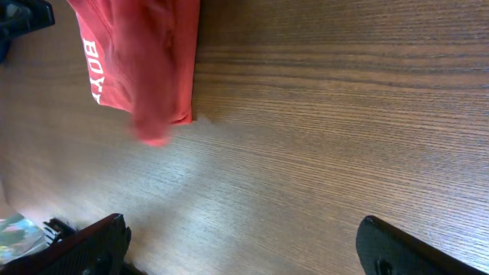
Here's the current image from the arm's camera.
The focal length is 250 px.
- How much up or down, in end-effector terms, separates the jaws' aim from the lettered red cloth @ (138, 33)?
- up by 0.064 m
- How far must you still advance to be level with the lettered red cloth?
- 0.182 m
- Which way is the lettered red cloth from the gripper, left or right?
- left
